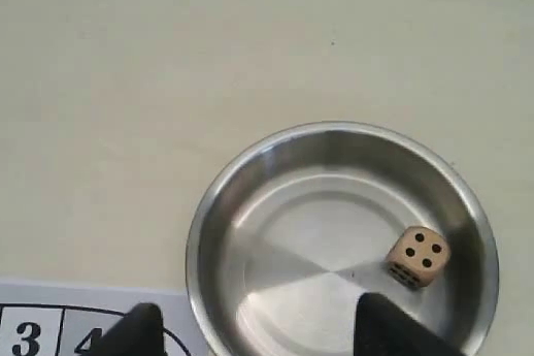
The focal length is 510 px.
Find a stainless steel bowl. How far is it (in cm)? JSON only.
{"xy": [297, 224], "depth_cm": 35.3}
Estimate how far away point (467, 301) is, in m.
0.30
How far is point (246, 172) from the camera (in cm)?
33.0
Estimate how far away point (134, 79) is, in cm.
41.5
